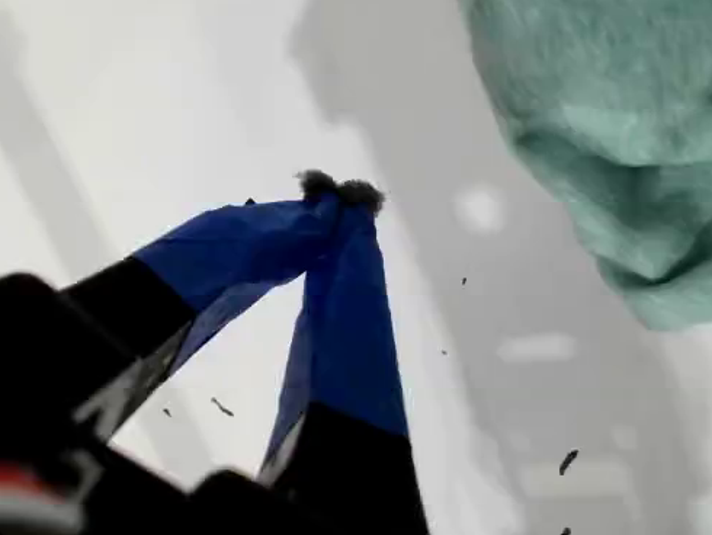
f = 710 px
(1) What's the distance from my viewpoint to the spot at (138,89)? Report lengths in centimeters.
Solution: 22.7 centimeters
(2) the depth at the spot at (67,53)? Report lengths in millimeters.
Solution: 231 millimeters
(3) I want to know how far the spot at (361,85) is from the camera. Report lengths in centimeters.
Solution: 19.8 centimeters
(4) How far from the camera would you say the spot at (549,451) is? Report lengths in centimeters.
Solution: 24.1 centimeters
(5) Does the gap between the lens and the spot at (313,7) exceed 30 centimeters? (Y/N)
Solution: N
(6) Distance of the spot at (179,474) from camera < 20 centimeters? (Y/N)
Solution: N
